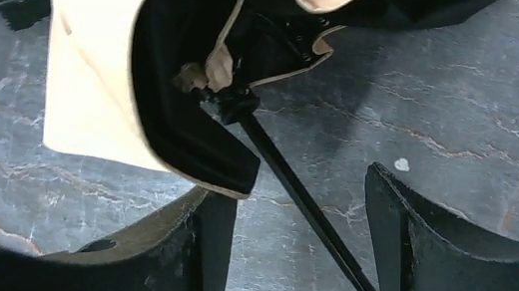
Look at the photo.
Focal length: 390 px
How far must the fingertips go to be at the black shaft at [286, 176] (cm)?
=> It's 4.6 cm.
